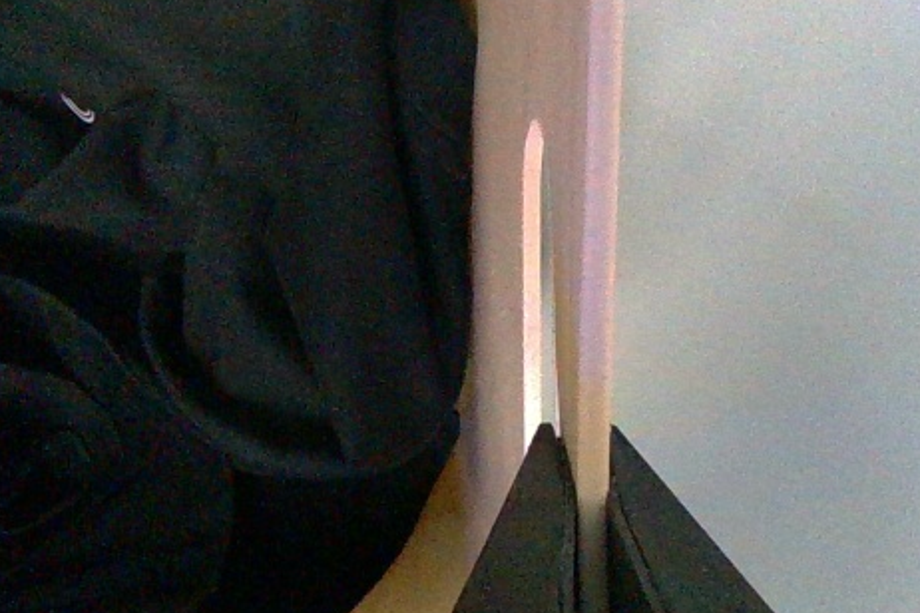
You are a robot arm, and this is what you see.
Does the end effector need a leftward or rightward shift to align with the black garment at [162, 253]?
Left
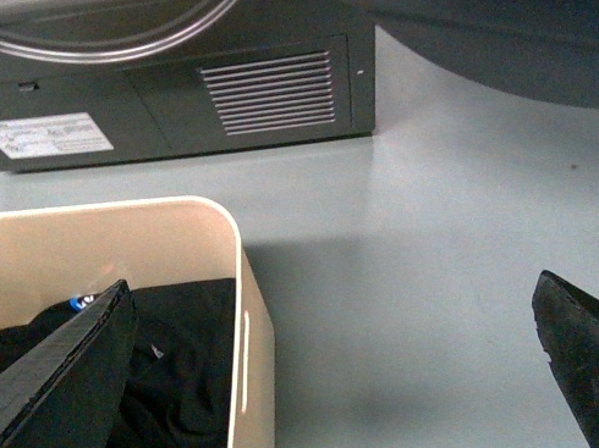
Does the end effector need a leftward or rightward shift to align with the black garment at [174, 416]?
Left
